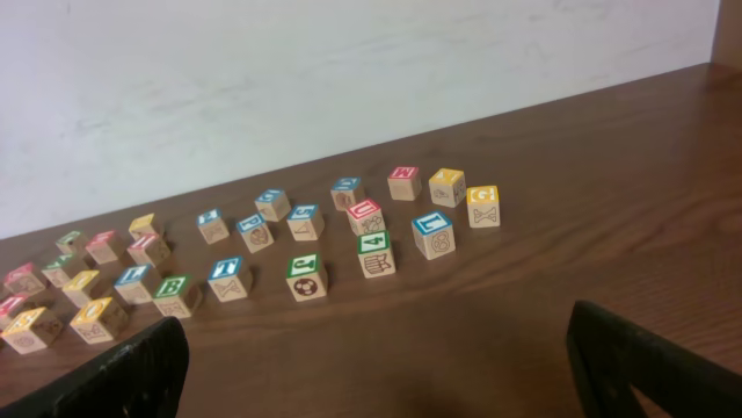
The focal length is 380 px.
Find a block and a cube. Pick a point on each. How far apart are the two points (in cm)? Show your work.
Block: pixel (431, 225), depth ≈ 35.1 cm
Cube: pixel (307, 274), depth ≈ 33.7 cm
Offset in the image plane ≈ 12.1 cm
Depth offset = 35.1 − 33.7 = 1.4 cm
Total distance = √(offset in the image plane² + depth offset²) = √(12.1² + 1.4²) = 12.2 cm
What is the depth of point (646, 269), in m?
0.289
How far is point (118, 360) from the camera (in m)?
0.073
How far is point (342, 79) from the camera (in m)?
0.549
